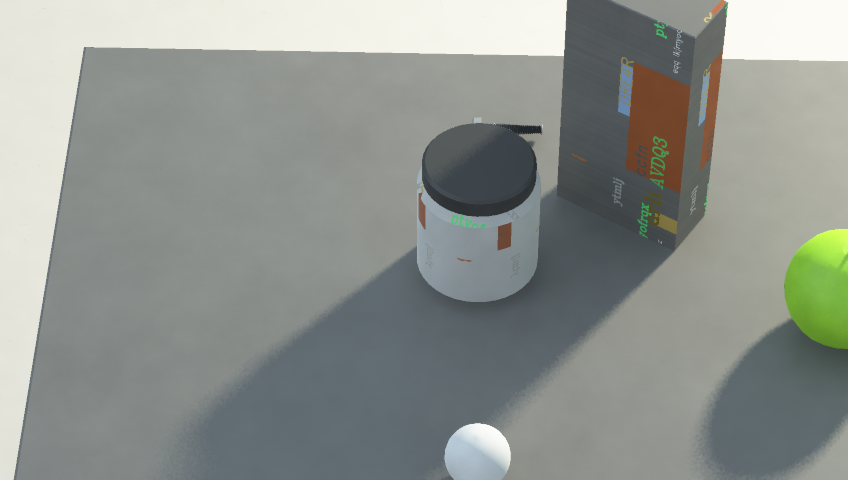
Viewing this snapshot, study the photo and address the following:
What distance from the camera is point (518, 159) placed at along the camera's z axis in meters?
1.738

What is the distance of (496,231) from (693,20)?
180mm

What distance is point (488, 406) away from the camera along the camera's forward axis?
5.651ft

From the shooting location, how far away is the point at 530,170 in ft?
5.681

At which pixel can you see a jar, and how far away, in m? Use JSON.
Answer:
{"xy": [478, 212], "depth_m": 1.719}

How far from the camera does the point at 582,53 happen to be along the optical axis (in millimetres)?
1745

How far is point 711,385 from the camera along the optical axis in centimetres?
173.4

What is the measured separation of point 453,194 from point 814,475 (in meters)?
0.280

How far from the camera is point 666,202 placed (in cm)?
178.7

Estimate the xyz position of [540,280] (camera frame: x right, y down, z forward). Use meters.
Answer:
(0.076, 0.026, 1.796)

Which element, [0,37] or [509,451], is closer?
[509,451]

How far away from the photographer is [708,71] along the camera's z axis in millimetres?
1722

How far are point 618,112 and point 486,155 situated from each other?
9.1cm

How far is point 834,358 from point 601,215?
0.618ft

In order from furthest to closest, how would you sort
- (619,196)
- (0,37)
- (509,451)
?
(0,37)
(619,196)
(509,451)

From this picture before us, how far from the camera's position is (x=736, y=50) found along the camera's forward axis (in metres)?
2.903

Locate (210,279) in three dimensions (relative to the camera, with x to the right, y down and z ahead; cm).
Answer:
(-13.8, 2.6, 179.6)

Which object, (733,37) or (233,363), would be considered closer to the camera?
(233,363)
